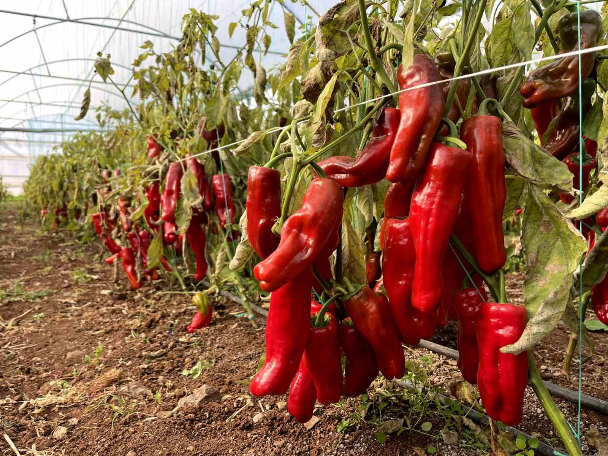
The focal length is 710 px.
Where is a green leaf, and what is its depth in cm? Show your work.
Pixel: (546, 266)
Endpoints: (531, 346), (546, 194)
Span in the image = √((546 − 531)² + (346 − 194)²) = 153 px
True span ≈ 13.2 cm
Depth = focal length × true span ÷ span in the image = 710 × 13.2 ÷ 153 = 61.3 cm
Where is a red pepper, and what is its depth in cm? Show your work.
Pixel: (434, 220)
Endpoints: (420, 310), (447, 146)
Span in the image = √((447 − 420)² + (310 − 146)²) = 166 px
True span ≈ 13.9 cm
Depth = focal length × true span ÷ span in the image = 710 × 13.9 ÷ 166 = 59.5 cm
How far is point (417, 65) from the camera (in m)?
0.607
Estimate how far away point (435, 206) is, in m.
0.586
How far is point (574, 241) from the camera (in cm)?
59.8
